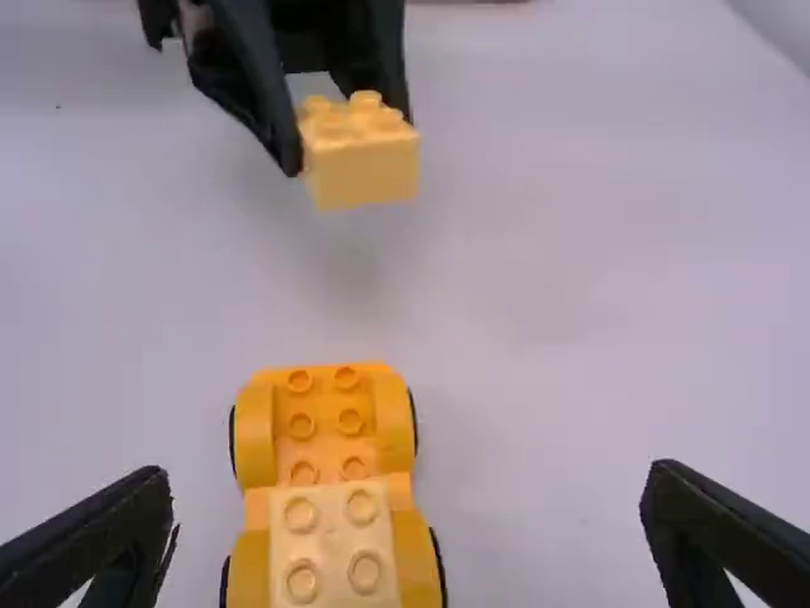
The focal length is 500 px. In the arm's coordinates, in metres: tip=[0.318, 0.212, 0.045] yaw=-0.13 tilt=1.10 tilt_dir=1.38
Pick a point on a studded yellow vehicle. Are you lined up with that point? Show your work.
Studded yellow vehicle: pixel (336, 535)
Going straight down, the gripper lands at: (389, 544)
Offset right in the image: about -0.014 m
Offset up in the image: about 0.002 m
Image right, in the arm's axes = (cos(yaw), sin(yaw)) = (cos(-0.13), sin(-0.13)) = (0.992, -0.130)
Image up, in the arm's axes = (-sin(yaw), cos(yaw)) = (0.130, 0.992)
Move = offset right * image right + offset up * image up = -0.014 * (0.992, -0.130) + 0.002 * (0.130, 0.992) = (-0.014, 0.004) m
Goal = tip + move = (0.318, 0.212) + (-0.014, 0.004) = (0.304, 0.216) m
Distance to move = sqrt((-0.014)^2 + 0.004^2) = 0.015 m
Lined up (within 0.02 m)? 0.015 < 0.02, so yes
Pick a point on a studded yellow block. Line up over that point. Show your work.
Studded yellow block: pixel (361, 146)
Going straight down, the gripper lands at: (389, 544)
Offset right in the image: about -0.015 m
Offset up in the image: about 0.091 m
Image right, in the arm's axes = (cos(yaw), sin(yaw)) = (cos(-0.13), sin(-0.13)) = (0.992, -0.130)
Image up, in the arm's axes = (-sin(yaw), cos(yaw)) = (0.130, 0.992)
Move = offset right * image right + offset up * image up = -0.015 * (0.992, -0.130) + 0.091 * (0.130, 0.992) = (-0.003, 0.092) m
Goal = tip + move = (0.318, 0.212) + (-0.003, 0.092) = (0.315, 0.304) m
Distance to move = sqrt((-0.003)^2 + 0.092^2) = 0.092 m
Already lined up (within 0.02 m)? 0.092 >= 0.02, so no
